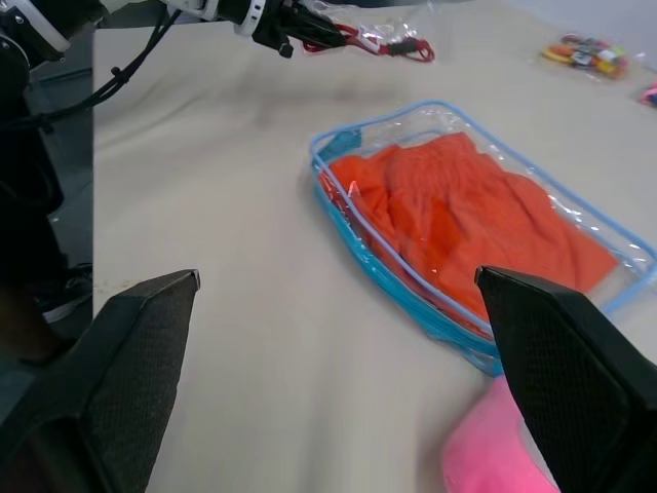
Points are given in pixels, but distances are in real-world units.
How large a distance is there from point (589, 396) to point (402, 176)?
11.02 inches

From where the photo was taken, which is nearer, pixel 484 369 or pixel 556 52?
pixel 484 369

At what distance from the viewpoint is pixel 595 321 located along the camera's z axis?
0.067m

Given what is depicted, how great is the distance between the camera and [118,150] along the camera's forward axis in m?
0.387

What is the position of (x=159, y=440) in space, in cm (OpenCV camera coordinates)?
(-3.0, 3.5, 7.4)

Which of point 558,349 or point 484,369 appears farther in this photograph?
point 484,369

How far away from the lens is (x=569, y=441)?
0.066 metres

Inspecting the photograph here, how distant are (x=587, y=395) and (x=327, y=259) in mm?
253

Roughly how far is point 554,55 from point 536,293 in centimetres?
70.8

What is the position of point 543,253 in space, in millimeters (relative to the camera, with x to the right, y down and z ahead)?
(163, 4, 292)

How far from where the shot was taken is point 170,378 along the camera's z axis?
81 mm

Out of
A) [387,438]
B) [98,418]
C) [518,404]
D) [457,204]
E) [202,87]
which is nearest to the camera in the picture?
[98,418]

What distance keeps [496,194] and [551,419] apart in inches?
11.03

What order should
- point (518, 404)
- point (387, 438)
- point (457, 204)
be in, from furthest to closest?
point (457, 204), point (387, 438), point (518, 404)

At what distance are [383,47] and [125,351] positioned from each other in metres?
0.416

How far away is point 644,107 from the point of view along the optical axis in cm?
51.5

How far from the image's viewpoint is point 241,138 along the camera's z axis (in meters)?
0.410

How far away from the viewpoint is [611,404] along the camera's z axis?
0.189 ft

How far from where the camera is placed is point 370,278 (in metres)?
0.303

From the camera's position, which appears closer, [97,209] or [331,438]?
[331,438]

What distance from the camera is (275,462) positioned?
215 mm

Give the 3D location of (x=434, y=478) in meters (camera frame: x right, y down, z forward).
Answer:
(0.060, 0.120, 0.209)

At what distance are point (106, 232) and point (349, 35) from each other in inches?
11.29
